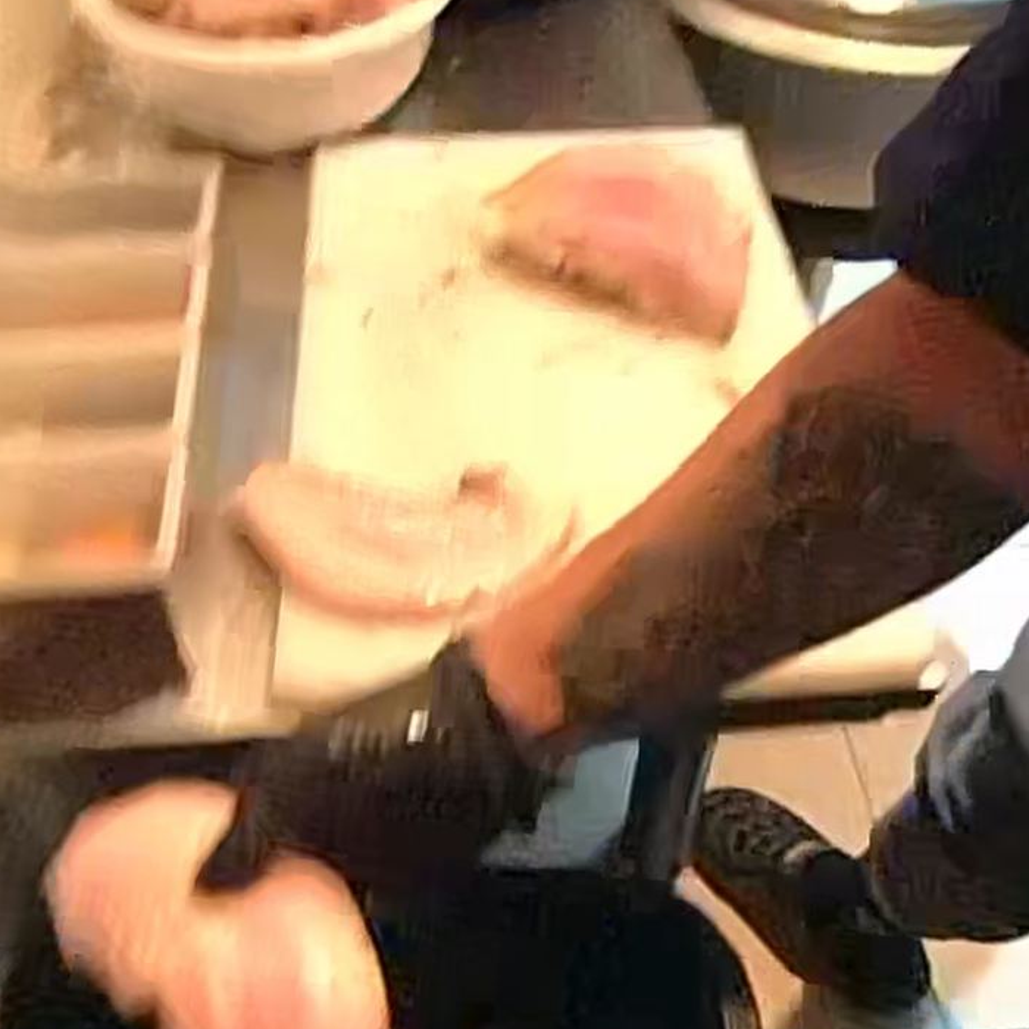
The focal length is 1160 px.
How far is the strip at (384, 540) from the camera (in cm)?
56.1
